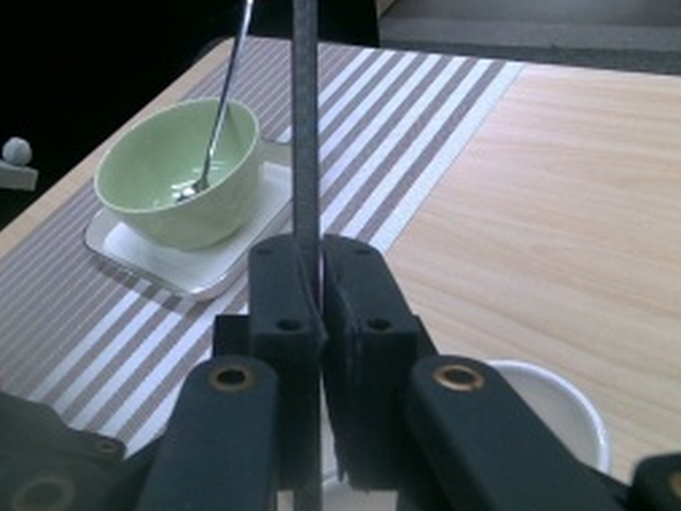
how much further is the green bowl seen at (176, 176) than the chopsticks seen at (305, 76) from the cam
Estimated 0.339 meters.
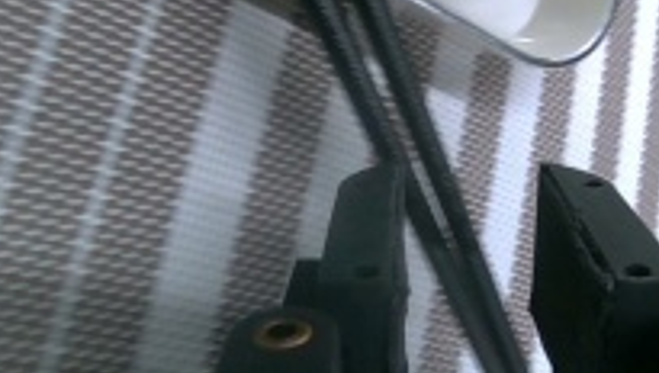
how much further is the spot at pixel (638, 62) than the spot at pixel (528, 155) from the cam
Estimated 0.027 meters.
